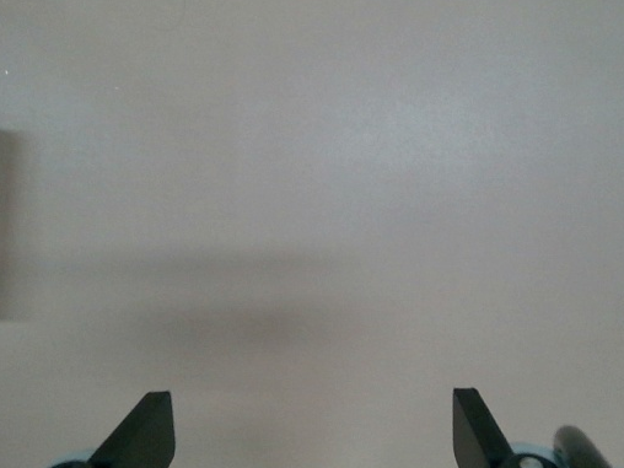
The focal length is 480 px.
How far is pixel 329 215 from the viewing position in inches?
24.20

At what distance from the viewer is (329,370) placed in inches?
25.09

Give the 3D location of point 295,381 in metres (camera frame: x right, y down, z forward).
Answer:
(-0.021, 0.197, 0.642)

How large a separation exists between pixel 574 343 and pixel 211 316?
19.04 inches

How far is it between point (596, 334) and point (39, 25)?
2.702 ft

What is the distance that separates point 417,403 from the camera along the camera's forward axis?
2.083 ft

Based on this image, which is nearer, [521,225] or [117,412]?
[521,225]

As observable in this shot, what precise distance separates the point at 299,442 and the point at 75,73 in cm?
56.4

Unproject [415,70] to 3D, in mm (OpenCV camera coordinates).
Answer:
(132, -207, 588)

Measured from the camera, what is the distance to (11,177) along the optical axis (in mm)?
635

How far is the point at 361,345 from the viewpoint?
24.84 inches

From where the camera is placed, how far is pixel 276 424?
0.650m

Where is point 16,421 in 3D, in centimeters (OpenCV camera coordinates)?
(-39.7, 25.4, 67.1)

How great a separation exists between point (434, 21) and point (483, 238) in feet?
0.930

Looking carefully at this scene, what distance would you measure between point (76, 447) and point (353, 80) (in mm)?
615

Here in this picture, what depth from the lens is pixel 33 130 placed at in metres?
0.627

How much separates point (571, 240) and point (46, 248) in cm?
68.8

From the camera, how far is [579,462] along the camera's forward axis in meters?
0.144

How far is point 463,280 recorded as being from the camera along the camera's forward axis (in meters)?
0.613

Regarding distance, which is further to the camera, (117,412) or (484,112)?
(117,412)
